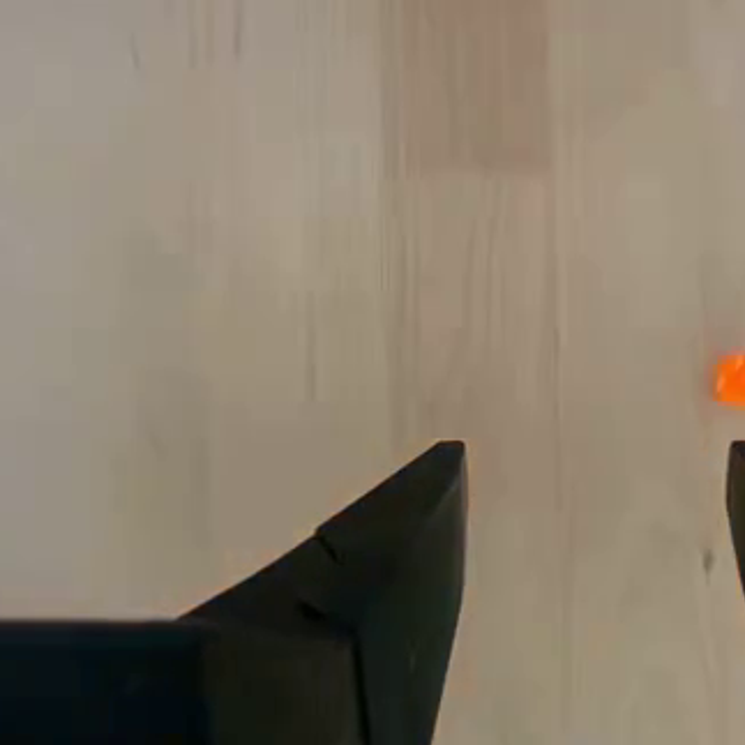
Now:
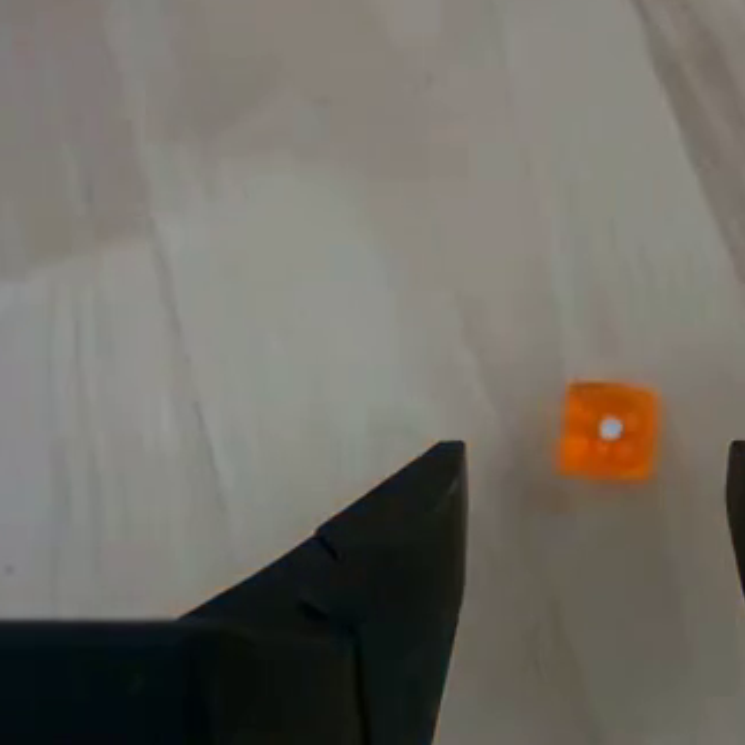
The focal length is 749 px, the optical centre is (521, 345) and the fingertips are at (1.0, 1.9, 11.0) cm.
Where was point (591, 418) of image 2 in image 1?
out of view
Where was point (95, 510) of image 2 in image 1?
[484, 339]
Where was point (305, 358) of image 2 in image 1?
[616, 281]
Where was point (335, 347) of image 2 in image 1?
[633, 280]
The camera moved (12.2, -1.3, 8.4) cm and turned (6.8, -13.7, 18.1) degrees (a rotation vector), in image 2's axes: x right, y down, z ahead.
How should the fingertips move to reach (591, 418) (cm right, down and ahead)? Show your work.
In image 1: out of view, so can't triangulate
Estimated depth ≈ 13.6 cm
Right of the camera = (x - centre x) * depth / focal length = (591 - 521) * 13.6 / 749 = 1.3 cm
Down from the camera = (y - centre y) * depth / focal length = (418 - 345) * 13.6 / 749 = 1.3 cm
Offset = (right, down, depth) - fingertips = (1.3, 1.3, 13.6) - (1.0, 1.9, 11.0) = (0.3, -0.6, 2.6) cm
Between the fingers? no
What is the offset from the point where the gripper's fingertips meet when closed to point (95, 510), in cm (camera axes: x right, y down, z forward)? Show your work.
In image 1: (484, 339)
Lens distortion: small
Without the rotation = (484, 339) rotated by (-6.8, 13.7, -18.1) degrees = (677, 411)
Parallax in x = 677 - 95 = 582 px
Pixels from centre = 677 - 521 = 156 px
Depth = (focal length * move right - pixels from centre * move ahead) / parallax = (749 * 12.2 - 156 * 8.4) / 582 = (9137.8 - 1310.4) / 582 = 7827.4 / 582 = 13.4 cm
Right of the camera = (x - centre x) * depth / focal length = (95 - 521) * 13.4 / 749 = -7.6 cm
Down from the camera = (y - centre y) * depth / focal length = (510 - 345) * 13.4 / 749 = 3.0 cm
Offset = (right, down, depth) - fingertips = (-7.6, 3.0, 13.4) - (1.0, 1.9, 11.0) = (-8.6, 1.1, 2.4) cm
Between the fingers? no
